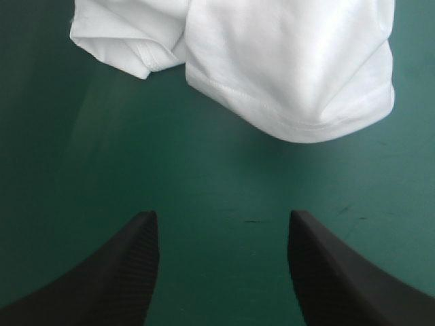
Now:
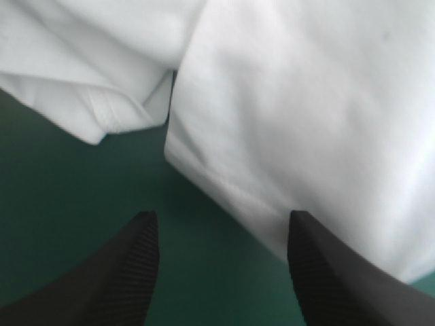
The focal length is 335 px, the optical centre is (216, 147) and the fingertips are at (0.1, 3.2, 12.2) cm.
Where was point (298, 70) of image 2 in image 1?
[253, 6]
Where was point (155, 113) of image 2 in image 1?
[179, 55]
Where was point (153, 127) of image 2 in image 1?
[179, 64]
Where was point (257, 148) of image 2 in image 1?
[237, 60]
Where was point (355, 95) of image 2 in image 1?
[283, 14]
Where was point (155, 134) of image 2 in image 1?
[179, 70]
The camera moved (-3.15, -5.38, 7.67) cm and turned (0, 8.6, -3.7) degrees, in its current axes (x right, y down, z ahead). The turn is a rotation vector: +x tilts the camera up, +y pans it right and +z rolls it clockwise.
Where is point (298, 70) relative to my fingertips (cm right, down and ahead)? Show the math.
In image 1: (253, 6)
Lens distortion: small
Without the rotation = (253, 6) rotated by (0, -8.6, 3.7) degrees = (212, 8)
Disparity in x = 212 - 298 = -86 px
Pixels from centre = 212 - 216 = -4 px
Depth = (focal length * move right - pixels from centre * move ahead) / disparity = (335 * (-3.15) - (-4) * 7.67) / (-86) = (-1055.25 - (-30.68)) / (-86) = -1024.57 / (-86) = 11.9 cm
Right of the camera = (x - centre x) * depth / focal length = (298 - 216) * 11.9 / 335 = 2.9 cm
Down from the camera = (y - centre y) * depth / focal length = (70 - 147) * 11.9 / 335 = -2.7 cm
From the fingertips = (right, down, depth) - fingertips = (2.9, -2.7, 11.9) - (0.1, 3.2, 12.2) = (2.8, -5.9, -0.3) cm
If I closed now, would that point be between the fingertips? no
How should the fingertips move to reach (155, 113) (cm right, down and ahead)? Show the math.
In image 1: (179, 55)
Lens distortion: small
Without the rotation = (179, 55) rotated by (0, -8.6, 3.7) degrees = (133, 49)
Disparity in y = 49 - 113 = -64 px
Pixels from centre = 49 - 147 = -98 px
Depth = (focal length * move down - pixels from centre * move ahead) / disparity = (335 * (-5.38) - (-98) * 7.67) / (-64) = (-1802.3 - (-751.66)) / (-64) = -1050.64 / (-64) = 16.4 cm
Right of the camera = (x - centre x) * depth / focal length = (155 - 216) * 16.4 / 335 = -3.0 cm
Down from the camera = (y - centre y) * depth / focal length = (113 - 147) * 16.4 / 335 = -1.7 cm
From the fingertips = (right, down, depth) - fingertips = (-3.0, -1.7, 16.4) - (0.1, 3.2, 12.2) = (-3.1, -4.9, 4.2) cm
If I closed now, would that point be between the fingertips? no
